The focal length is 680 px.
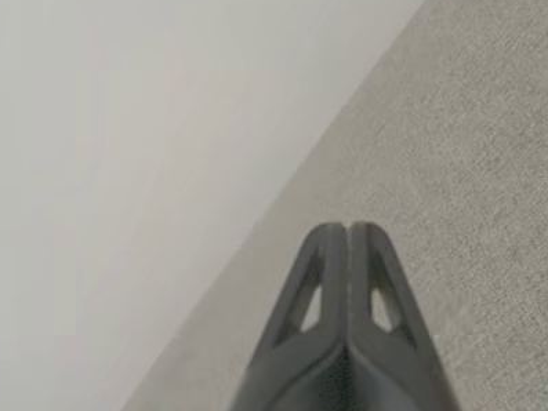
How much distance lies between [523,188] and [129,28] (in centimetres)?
42.6

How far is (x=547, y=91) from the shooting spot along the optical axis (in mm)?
241

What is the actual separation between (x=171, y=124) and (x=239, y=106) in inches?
2.51

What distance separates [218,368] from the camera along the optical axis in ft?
1.414

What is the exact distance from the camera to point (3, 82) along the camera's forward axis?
0.595 meters

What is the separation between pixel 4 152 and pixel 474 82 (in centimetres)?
47.6

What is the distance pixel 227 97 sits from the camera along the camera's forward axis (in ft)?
2.033

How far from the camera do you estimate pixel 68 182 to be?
65.8 centimetres

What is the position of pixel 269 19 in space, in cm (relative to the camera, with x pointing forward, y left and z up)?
(58.2, 0.3, 16.1)

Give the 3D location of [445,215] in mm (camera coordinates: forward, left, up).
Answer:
(270, -69, -4)

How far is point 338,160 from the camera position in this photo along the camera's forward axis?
1.297ft

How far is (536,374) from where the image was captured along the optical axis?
7.98 inches

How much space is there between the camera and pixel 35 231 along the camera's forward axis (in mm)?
686

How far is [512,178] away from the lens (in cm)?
24.1

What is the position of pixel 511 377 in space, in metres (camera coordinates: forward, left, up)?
(0.211, -0.073, -0.053)

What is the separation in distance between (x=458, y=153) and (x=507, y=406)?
0.106 m
